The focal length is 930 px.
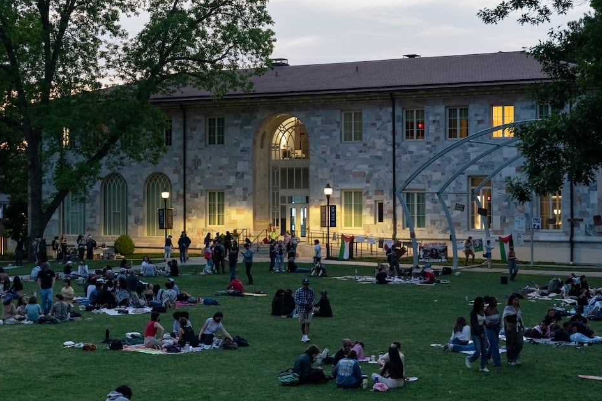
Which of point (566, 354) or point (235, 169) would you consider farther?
point (235, 169)

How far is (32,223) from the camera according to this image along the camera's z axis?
147 ft

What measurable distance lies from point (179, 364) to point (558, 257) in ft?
107

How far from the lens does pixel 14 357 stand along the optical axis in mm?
19662

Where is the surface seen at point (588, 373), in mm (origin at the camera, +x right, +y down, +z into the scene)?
(5666, 3402, 18497)

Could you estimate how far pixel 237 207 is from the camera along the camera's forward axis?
5652 cm

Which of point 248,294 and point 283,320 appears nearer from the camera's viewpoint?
point 283,320

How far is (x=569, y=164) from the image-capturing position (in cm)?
1982

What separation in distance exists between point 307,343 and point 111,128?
25.4 meters

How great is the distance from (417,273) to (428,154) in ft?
47.1

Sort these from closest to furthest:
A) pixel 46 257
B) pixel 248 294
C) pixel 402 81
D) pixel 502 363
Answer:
1. pixel 502 363
2. pixel 248 294
3. pixel 46 257
4. pixel 402 81

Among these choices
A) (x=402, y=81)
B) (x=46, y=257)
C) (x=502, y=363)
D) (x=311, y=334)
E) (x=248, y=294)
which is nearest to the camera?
(x=502, y=363)

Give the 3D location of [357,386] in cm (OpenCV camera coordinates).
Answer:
(102, 336, 1696)

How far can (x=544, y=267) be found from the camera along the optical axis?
1744 inches

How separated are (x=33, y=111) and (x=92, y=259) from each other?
38.1ft

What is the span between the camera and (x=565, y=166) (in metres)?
20.0

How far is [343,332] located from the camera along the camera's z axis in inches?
928

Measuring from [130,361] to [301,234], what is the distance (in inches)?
1401

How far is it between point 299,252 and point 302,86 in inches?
406

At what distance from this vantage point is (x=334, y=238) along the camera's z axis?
53364mm

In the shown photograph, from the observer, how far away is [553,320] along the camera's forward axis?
23213 millimetres

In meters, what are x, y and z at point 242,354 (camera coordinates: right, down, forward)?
(-1.26, 3.35, 20.26)

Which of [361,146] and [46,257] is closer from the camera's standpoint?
[46,257]
